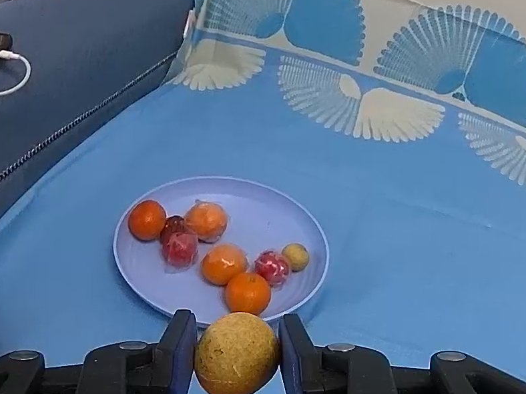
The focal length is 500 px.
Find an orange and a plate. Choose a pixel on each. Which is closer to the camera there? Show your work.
Orange: at (247, 291), depth ~ 41.4 cm
Plate: at (266, 219), depth ~ 51.8 cm
Compare the depths: 41.4 < 51.8
Answer: orange
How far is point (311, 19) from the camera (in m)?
0.76
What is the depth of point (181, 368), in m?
0.11
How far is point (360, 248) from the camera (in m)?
0.51
